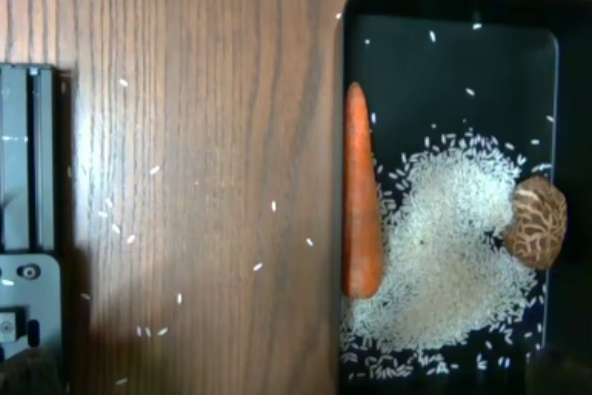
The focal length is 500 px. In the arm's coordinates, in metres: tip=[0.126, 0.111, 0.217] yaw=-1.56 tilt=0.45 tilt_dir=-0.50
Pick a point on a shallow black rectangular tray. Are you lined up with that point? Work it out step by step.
Shallow black rectangular tray: pixel (419, 51)
Spot straight below the gripper: (210, 224)
Offset right in the picture ≈ 0.136 m
Offset up in the picture ≈ 0.115 m
Picture right, in the arm's axes = (cos(yaw), sin(yaw)) = (cos(-1.56), sin(-1.56)) = (0.011, -1.000)
Picture up, in the arm's axes = (-sin(yaw), cos(yaw)) = (1.000, 0.011)
Move = offset right * picture right + offset up * picture up = 0.136 * (0.011, -1.000) + 0.115 * (1.000, 0.011) = (0.116, -0.135) m
Target = tip + move = (0.126, 0.111) + (0.116, -0.135) = (0.242, -0.024) m
Distance to move = sqrt(0.116^2 + (-0.135)^2) = 0.178 m
Lined up (within 0.02 m)? 0.178 >= 0.02, so no
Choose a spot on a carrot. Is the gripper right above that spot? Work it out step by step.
Carrot: pixel (363, 234)
Spot straight below the gripper: (210, 224)
Offset right in the picture ≈ 0.091 m
Offset up in the picture ≈ -0.004 m
Picture right, in the arm's axes = (cos(yaw), sin(yaw)) = (cos(-1.56), sin(-1.56)) = (0.011, -1.000)
Picture up, in the arm's axes = (-sin(yaw), cos(yaw)) = (1.000, 0.011)
Move = offset right * picture right + offset up * picture up = 0.091 * (0.011, -1.000) + (-0.004) * (1.000, 0.011) = (-0.003, -0.091) m
Target = tip + move = (0.126, 0.111) + (-0.003, -0.091) = (0.123, 0.020) m
Distance to move = sqrt((-0.003)^2 + (-0.091)^2) = 0.091 m
Lined up (within 0.02 m)? 0.091 >= 0.02, so no
